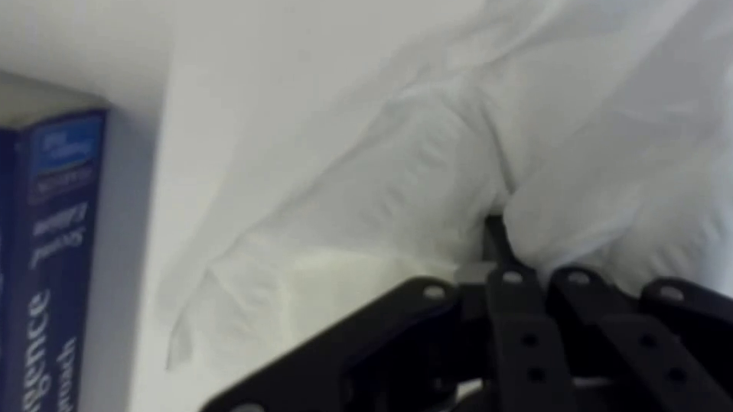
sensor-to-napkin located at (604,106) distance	5.6 in.
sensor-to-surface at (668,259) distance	5.5 in.
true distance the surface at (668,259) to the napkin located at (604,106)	1.7 in.
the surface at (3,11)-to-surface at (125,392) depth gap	1.4 in.
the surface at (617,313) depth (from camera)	4.1 in.
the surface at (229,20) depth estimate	6.5 in.
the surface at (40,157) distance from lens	5.8 in.
